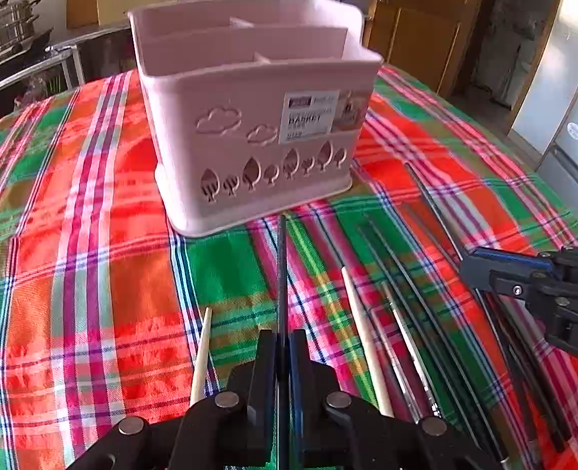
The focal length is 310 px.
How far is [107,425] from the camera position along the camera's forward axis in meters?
0.112

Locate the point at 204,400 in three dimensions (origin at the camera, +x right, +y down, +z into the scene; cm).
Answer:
(-2.3, 4.5, 7.4)

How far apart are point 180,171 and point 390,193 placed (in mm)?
164

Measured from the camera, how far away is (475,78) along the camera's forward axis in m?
2.574

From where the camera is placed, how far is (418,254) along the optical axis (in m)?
0.207

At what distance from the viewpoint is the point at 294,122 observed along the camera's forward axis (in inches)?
6.91

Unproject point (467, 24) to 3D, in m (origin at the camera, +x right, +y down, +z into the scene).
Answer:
(0.999, -1.211, 1.218)

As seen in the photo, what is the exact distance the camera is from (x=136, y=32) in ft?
0.397

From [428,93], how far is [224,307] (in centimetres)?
48.1

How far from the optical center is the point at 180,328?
0.154 meters

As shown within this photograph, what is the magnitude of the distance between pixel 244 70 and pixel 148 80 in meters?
0.046

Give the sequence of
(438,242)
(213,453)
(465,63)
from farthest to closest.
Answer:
(465,63), (438,242), (213,453)

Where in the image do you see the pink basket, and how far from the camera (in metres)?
[258,108], 0.157 metres

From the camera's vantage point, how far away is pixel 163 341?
14.8 cm

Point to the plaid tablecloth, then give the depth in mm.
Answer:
[62,259], 169 mm

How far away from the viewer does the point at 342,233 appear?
0.211 metres

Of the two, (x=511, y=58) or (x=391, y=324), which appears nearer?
(x=391, y=324)

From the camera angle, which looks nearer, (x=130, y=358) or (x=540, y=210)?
(x=130, y=358)

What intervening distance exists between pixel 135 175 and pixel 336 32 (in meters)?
0.192
